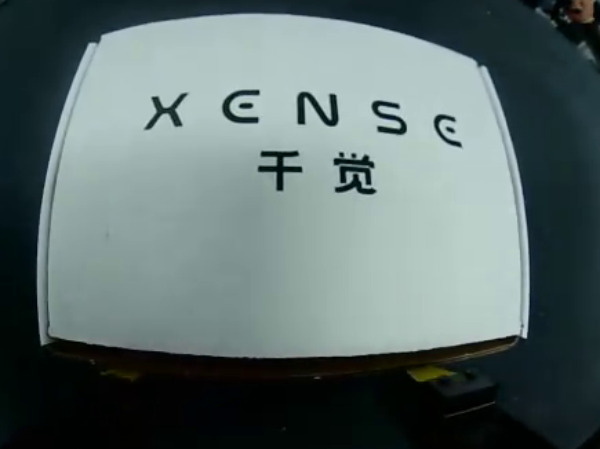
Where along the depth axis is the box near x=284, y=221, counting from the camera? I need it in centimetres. 8.8
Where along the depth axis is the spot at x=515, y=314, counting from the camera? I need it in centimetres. 9.5
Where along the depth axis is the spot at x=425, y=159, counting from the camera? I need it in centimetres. 10.0
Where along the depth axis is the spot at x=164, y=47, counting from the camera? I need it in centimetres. 9.7
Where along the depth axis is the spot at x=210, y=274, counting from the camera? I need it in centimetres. 8.1
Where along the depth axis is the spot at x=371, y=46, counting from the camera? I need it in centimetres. 10.9
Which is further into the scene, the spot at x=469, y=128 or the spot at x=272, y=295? spot at x=469, y=128
